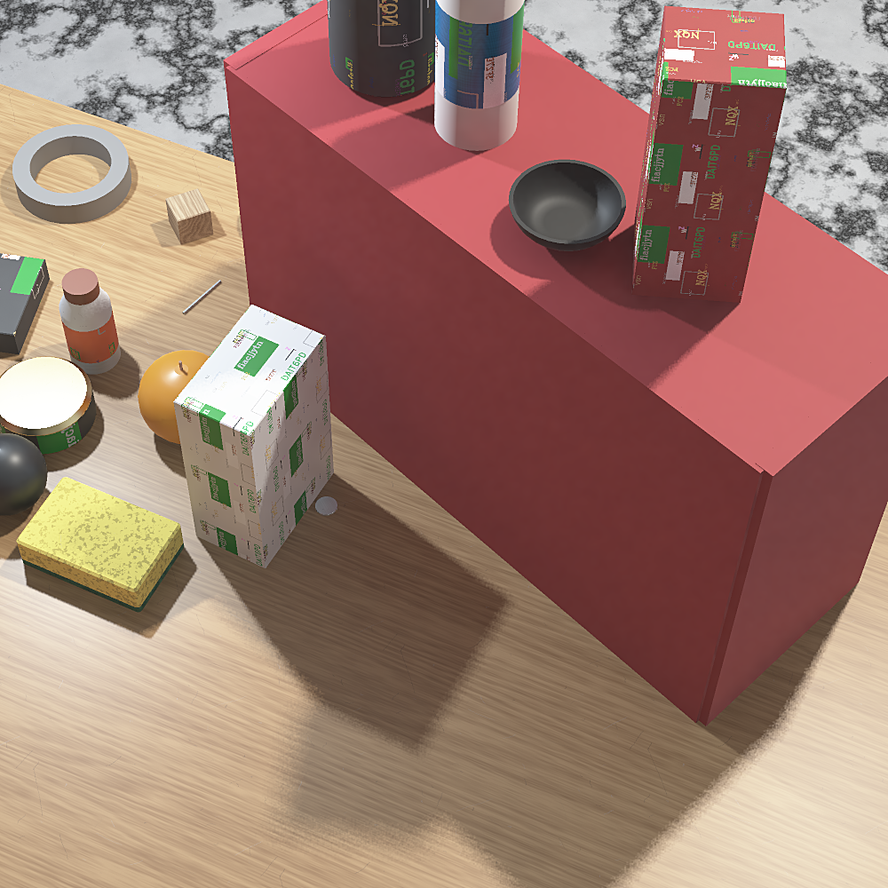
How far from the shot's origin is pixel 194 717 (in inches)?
54.64

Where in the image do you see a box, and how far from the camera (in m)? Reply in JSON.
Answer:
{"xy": [707, 151], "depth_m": 1.109}

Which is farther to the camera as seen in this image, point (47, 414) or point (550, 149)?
point (47, 414)

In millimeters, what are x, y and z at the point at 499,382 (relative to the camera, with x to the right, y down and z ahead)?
(40, -44, 1313)

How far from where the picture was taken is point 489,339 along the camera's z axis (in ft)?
4.23

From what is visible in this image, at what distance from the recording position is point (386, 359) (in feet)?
4.68

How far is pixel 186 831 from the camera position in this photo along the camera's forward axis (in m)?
1.33

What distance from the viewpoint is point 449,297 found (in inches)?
51.06

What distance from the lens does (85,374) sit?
5.075 ft

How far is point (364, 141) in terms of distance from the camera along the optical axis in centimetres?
130.4

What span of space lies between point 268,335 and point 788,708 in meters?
0.49

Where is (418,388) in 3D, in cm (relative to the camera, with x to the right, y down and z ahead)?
(-2.0, -4.3, 141.5)

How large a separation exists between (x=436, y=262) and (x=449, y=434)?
0.18m

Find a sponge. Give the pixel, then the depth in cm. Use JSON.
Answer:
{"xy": [101, 543], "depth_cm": 144.3}

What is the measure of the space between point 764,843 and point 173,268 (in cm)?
73.8

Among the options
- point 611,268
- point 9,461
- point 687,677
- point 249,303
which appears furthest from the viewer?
point 249,303

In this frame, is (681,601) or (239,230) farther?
(239,230)

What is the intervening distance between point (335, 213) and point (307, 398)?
147mm

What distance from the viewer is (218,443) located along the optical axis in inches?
53.46
